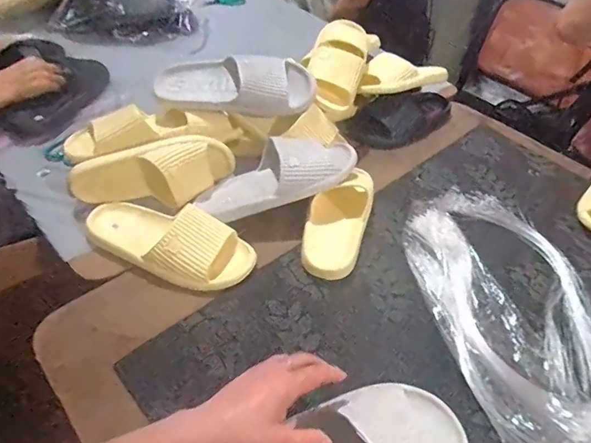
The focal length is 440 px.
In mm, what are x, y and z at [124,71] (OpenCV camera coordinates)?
(-430, -378, 1110)

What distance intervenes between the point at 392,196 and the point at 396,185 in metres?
0.032

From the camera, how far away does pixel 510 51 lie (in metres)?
2.197

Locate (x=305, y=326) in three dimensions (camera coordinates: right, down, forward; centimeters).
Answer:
(1.4, 14.0, 59.6)

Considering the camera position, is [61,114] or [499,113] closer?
[61,114]

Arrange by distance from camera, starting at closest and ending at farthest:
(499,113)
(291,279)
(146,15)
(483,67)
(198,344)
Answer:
(198,344) → (291,279) → (146,15) → (499,113) → (483,67)

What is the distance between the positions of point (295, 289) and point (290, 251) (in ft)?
0.225

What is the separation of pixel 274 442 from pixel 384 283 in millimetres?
308

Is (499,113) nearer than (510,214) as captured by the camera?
No

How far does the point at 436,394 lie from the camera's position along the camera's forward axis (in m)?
0.544

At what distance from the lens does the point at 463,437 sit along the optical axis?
19.69 inches

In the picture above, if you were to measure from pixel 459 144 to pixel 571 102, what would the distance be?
1.944ft

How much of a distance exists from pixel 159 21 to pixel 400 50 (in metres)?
0.797

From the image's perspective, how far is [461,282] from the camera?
64.3 centimetres

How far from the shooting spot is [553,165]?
0.907 meters

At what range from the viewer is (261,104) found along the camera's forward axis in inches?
29.46

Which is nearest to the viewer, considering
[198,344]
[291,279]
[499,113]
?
[198,344]

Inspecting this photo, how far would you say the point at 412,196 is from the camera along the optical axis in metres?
0.788

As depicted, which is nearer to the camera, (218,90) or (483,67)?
(218,90)

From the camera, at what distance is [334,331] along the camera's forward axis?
0.596m

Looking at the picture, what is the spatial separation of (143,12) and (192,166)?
1.940ft

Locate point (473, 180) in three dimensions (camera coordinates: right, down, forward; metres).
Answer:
(0.342, -0.080, 0.836)

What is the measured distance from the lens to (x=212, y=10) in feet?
4.078
